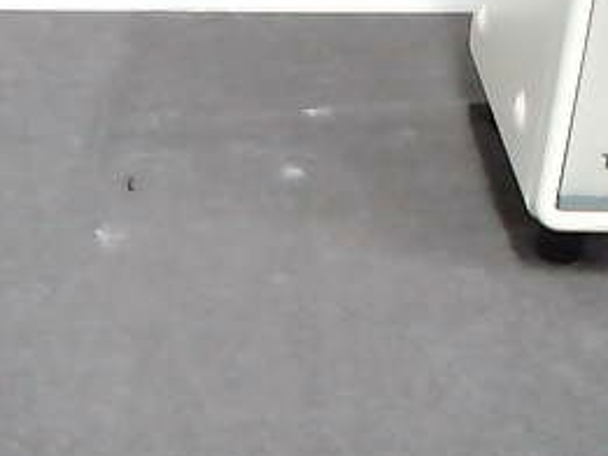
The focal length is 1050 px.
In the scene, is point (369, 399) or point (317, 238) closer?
point (369, 399)

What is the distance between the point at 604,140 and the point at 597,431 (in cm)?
11.1

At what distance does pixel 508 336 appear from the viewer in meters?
0.38

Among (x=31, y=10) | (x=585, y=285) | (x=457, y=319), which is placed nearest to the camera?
(x=457, y=319)

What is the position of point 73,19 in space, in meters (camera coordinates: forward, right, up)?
(0.686, -0.146, 0.131)

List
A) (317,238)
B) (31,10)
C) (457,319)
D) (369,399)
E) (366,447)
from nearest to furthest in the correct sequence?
(366,447) → (369,399) → (457,319) → (317,238) → (31,10)

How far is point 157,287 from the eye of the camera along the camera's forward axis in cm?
40.0

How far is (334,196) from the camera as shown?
0.47 m

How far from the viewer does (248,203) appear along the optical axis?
0.47 metres

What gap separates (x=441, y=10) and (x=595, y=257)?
32.7 centimetres

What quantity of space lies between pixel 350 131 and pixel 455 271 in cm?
14.2

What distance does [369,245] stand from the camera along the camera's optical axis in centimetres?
43.6

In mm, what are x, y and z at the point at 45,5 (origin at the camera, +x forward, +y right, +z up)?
(704, -168, 143)

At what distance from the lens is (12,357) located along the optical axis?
0.36 m

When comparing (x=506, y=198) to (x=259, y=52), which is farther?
(x=259, y=52)

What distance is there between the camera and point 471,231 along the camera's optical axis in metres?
0.45

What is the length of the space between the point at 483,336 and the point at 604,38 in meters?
0.11

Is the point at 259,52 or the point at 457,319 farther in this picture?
the point at 259,52

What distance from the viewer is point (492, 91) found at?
511mm

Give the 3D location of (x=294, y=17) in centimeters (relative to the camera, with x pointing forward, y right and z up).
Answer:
(70.1, -0.6, 13.5)

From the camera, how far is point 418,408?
0.34 meters

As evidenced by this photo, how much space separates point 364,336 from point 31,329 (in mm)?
119

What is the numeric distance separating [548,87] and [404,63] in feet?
0.81
